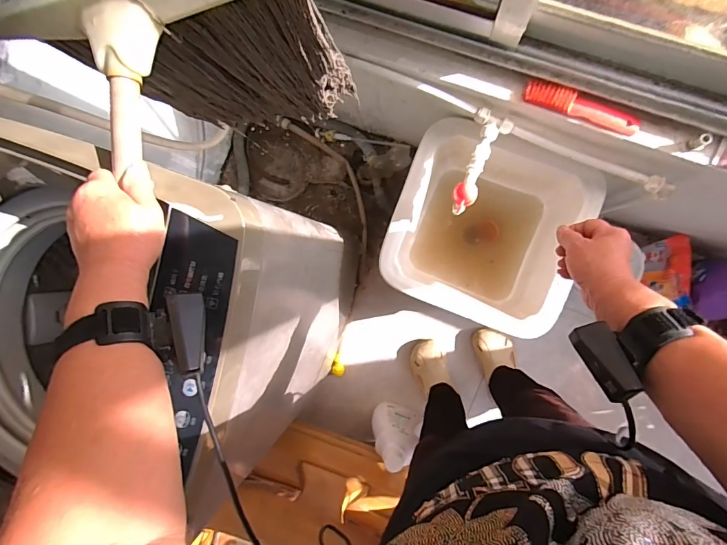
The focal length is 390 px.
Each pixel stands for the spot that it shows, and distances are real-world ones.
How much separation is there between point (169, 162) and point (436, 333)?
89.4 cm

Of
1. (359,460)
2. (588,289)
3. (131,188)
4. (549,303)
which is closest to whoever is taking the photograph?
(131,188)

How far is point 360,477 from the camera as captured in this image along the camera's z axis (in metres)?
0.939

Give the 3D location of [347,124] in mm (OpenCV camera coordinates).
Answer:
(-49, -450, 1174)

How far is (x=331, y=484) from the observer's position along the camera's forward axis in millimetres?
883

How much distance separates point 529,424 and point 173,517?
36.1 cm

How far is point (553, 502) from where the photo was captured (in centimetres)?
23.2

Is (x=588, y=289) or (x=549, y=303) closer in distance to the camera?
(x=588, y=289)

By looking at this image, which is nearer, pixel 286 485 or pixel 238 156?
pixel 286 485

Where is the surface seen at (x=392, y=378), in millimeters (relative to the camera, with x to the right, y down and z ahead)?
(91, 339, 1232)

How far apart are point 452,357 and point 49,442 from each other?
42.23 inches

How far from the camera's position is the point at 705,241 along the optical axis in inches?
42.69

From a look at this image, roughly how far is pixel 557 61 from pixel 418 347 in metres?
0.822

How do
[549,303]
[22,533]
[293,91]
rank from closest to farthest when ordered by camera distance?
[22,533] < [293,91] < [549,303]

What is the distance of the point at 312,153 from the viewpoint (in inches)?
48.51

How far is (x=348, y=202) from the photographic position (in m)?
1.217

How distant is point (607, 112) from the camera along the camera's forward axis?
63.9 cm

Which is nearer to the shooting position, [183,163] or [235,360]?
[235,360]

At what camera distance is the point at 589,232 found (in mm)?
459

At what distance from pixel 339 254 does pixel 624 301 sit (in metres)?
0.569

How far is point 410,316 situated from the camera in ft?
3.961

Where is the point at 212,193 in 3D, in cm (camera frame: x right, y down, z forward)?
(-15.2, -7.9, 39.0)

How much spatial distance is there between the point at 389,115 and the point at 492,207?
1.141 feet
